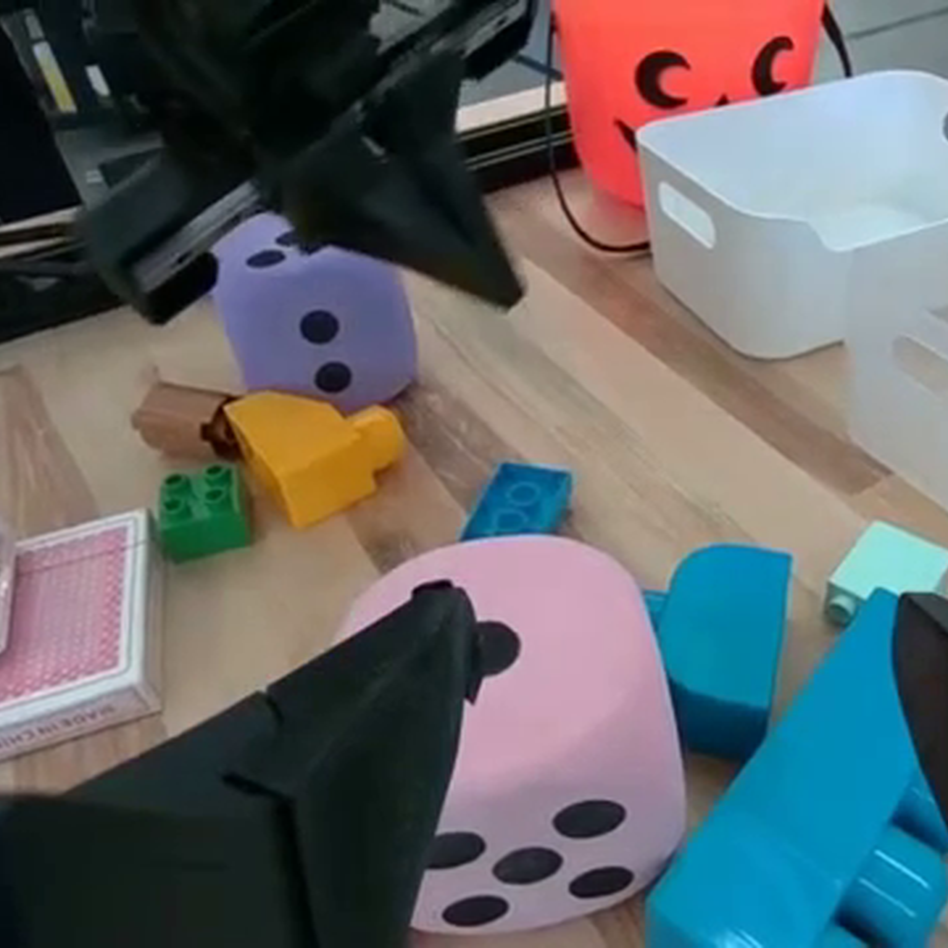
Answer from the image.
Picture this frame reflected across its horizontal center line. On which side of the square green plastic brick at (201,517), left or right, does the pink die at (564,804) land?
Right
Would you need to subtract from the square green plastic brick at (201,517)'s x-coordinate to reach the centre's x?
No
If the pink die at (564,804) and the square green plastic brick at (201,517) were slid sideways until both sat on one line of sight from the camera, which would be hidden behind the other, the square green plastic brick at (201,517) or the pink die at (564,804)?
The square green plastic brick
